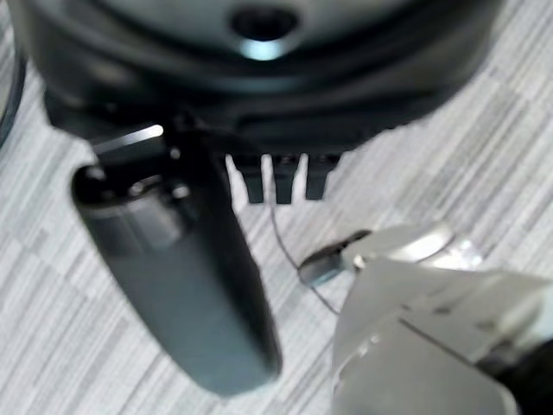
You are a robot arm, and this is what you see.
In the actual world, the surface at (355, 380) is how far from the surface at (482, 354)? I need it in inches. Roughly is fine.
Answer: 3 inches.
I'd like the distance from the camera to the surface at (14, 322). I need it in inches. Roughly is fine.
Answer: 27 inches.
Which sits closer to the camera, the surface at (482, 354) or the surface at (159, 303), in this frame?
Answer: The surface at (159, 303).
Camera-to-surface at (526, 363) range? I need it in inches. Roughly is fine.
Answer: 3 inches.
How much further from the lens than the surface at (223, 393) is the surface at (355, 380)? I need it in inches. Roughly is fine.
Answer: 3 inches.
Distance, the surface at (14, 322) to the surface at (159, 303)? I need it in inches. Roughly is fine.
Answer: 38 inches.
